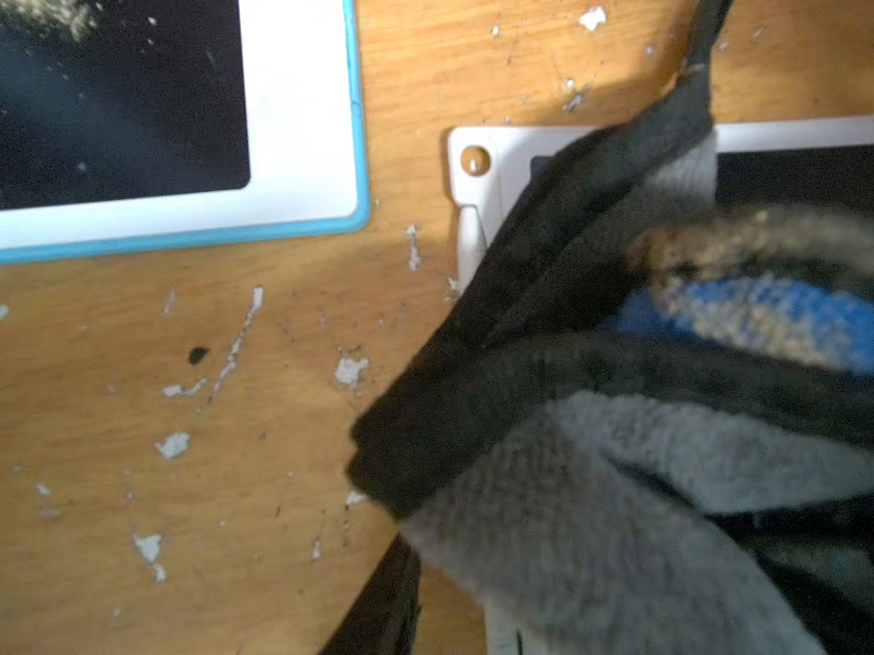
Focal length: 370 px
To center the white tablet @ column 145, row 124 on the tool axis, the gripper moves 86 mm left and 90 mm up.
The approach-axis offset between the TCP and the white tablet @ column 145, row 124 is 44 mm.
